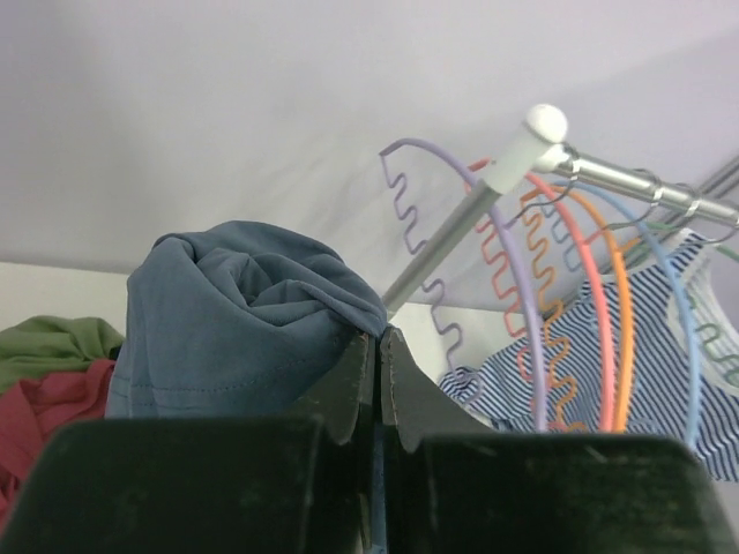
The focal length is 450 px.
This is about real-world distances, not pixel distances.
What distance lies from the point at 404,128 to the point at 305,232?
23.8cm

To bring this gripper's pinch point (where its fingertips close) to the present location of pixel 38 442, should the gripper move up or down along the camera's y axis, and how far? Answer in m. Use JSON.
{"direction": "down", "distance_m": 0.146}

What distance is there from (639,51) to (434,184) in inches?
12.58

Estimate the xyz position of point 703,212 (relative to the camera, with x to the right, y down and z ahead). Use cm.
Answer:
(27.6, -5.4, 37.5)

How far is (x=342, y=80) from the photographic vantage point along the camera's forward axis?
1.777 feet

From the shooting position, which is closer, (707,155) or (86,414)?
(86,414)

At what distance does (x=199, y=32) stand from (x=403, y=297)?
35.1 centimetres

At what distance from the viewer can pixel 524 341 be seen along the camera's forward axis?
2.561ft

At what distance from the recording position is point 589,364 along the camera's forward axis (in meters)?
0.743

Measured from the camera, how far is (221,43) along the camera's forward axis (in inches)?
18.97

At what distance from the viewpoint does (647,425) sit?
672 millimetres

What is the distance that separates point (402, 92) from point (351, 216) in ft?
0.728

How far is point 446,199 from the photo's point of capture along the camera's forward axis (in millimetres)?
743

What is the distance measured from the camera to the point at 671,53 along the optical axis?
0.599m

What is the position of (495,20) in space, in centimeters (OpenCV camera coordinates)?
(14.0, -29.8, 51.7)

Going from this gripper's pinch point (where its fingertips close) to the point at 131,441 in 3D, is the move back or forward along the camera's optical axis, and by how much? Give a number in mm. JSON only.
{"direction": "back", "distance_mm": 116}

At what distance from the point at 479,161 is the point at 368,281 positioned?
31.9 cm

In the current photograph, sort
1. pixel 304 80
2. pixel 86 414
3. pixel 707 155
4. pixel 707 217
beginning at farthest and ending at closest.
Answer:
1. pixel 707 155
2. pixel 304 80
3. pixel 86 414
4. pixel 707 217

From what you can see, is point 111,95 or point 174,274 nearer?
point 174,274

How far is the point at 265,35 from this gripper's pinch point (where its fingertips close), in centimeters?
45.3

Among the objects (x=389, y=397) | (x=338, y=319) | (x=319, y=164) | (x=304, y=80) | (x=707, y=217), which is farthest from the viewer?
(x=319, y=164)

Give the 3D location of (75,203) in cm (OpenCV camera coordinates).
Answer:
(-40.9, -10.1, 60.9)

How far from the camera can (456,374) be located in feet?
2.778

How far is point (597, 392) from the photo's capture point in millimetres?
740

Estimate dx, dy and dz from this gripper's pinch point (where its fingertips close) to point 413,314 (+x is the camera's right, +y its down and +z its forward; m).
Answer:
(0.079, 0.057, 0.792)

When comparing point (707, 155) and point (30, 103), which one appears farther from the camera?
point (707, 155)

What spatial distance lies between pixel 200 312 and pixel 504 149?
239 millimetres
